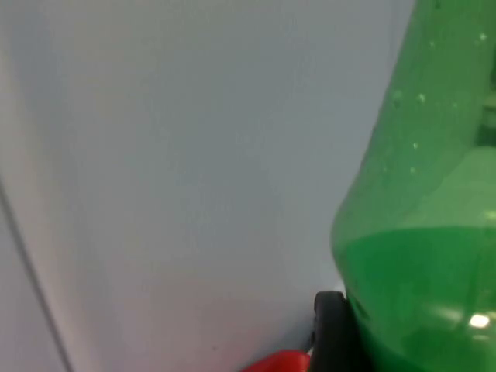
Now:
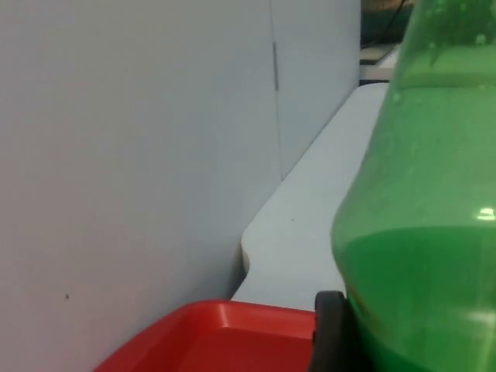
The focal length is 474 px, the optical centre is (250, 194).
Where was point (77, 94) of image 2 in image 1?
[240, 242]
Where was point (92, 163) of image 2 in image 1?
[242, 275]
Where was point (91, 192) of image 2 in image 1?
[238, 291]
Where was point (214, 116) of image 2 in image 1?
[323, 222]
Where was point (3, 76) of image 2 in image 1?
[207, 247]
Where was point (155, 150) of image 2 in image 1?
[279, 256]
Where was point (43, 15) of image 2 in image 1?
[229, 210]
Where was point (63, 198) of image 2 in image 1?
[224, 298]
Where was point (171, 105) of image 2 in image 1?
[294, 226]
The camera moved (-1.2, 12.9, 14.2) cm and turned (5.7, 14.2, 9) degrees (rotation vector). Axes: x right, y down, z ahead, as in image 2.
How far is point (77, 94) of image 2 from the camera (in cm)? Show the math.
Same point in image 1: (240, 242)
Lens distortion: small
With the camera's turn undone = (240, 242) rotated by (-5.7, -14.2, -9) degrees = (131, 303)
Parallax in y = 303 - 94 = 209 px
Pixels from centre = 303 - 194 = 109 px
Depth = (focal length × move down - pixels from centre × move ahead) / parallax = (474 × 12.9 - 109 × 14.2) / 209 = (6114.6 - 1547.8) / 209 = 4566.8 / 209 = 21.9 cm
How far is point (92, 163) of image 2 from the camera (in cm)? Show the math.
Same point in image 1: (242, 275)
Lens distortion: small
With the camera's turn undone = (242, 275) rotated by (-5.7, -14.2, -9) degrees = (138, 338)
Parallax in y = 338 - 163 = 175 px
Pixels from centre = 338 - 194 = 144 px
Depth = (focal length × move down - pixels from centre × move ahead) / parallax = (474 × 12.9 - 144 × 14.2) / 175 = (6114.6 - 2044.8) / 175 = 4069.8 / 175 = 23.3 cm
